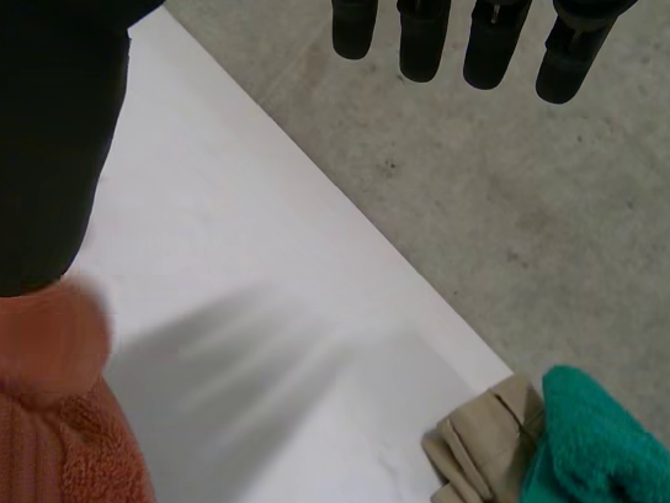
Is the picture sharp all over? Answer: No, it's a little soft, with noticeable blur on the orange-red area at the left.
distance from the beige cloth at (478, 459) to the surface at (157, 407)? Answer: 20.8 cm
camera to the surface at (259, 287) distance pls Answer: 35.7 cm
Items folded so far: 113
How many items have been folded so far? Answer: 113 items
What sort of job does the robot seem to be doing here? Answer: Handling or sorting cloth items
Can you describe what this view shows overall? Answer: A black robotic hand hangs over a white surface, casting a soft shadow across it. An orange-red fabric item sits at the lower left, and a folded beige cloth and a fuzzy green one are at the lower right. Beyond the white edge is a speckled grey surface that looks like a concrete floor.
Let me know the depth of the surface at (464, 197). Answer: 64.7 cm
